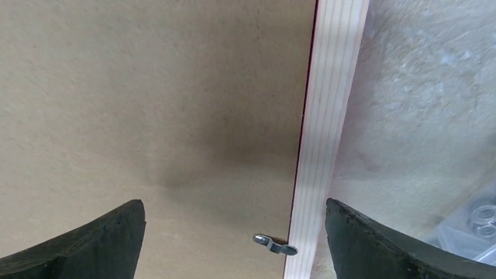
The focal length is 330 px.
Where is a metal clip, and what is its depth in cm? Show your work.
Location: (280, 247)
Opposite edges: (253, 238), (296, 252)
Size in the image = √((296 - 253)² + (252 - 238)²) = 45 px
Real size ≈ 2.4 cm
Depth = focal length · real size / size in the image = 330 · 2.4 / 45 = 17.6 cm
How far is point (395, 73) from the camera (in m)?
0.13
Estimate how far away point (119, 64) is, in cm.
13.1
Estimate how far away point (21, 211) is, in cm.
19.9
